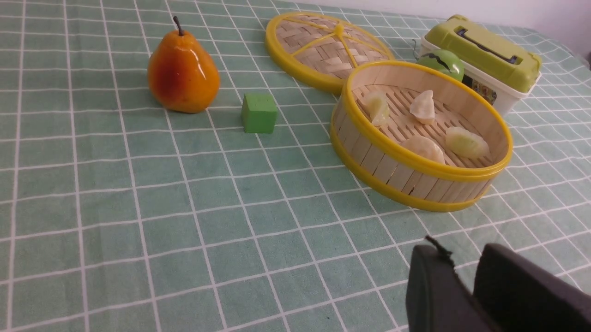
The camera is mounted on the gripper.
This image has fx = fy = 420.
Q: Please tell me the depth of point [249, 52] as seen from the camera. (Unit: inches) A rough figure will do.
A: 25
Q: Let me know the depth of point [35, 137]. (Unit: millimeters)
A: 411
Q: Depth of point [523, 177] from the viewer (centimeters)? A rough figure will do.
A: 64
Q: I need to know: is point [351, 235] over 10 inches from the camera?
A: yes
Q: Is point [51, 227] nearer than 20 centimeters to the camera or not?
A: no
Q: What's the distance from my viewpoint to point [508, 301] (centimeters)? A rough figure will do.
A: 10
